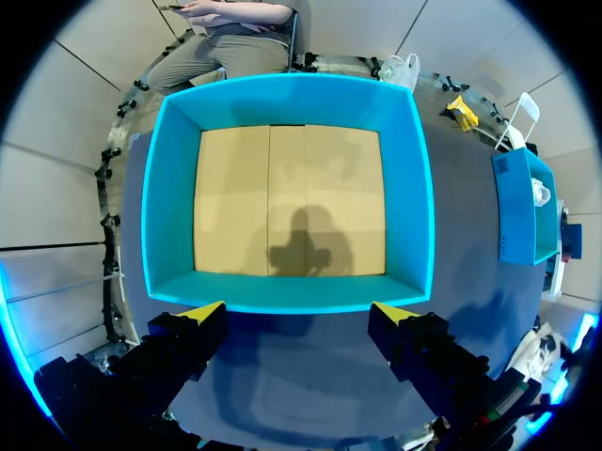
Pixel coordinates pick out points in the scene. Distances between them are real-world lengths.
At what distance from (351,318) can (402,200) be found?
234 mm

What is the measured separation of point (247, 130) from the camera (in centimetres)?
33.8

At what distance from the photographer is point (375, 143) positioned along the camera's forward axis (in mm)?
340

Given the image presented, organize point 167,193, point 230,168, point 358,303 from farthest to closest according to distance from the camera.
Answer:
1. point 230,168
2. point 167,193
3. point 358,303

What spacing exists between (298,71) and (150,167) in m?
1.396

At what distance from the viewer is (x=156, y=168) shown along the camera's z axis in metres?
0.218

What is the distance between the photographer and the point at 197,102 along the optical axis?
0.236m

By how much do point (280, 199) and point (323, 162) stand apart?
10.1cm

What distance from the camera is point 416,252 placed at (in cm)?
23.8

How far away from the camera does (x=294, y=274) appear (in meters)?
0.339

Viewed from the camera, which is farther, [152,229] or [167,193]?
[167,193]

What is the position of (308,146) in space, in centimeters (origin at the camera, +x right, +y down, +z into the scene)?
(1.8, -15.2, 33.9)

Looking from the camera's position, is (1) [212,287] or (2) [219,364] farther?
(2) [219,364]

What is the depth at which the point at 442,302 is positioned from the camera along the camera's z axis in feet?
1.135

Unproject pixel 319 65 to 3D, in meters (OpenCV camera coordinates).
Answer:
(0.153, -1.256, 1.127)

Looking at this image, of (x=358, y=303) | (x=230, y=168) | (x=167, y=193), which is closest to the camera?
(x=358, y=303)

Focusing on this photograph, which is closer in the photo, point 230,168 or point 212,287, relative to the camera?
point 212,287

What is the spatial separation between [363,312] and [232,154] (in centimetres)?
38.7

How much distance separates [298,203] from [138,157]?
0.410 metres

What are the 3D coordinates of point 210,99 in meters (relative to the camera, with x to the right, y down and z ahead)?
(-0.136, -0.201, 0.234)

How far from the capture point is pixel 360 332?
1.130ft

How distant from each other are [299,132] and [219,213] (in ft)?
0.690

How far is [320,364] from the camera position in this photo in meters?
0.344
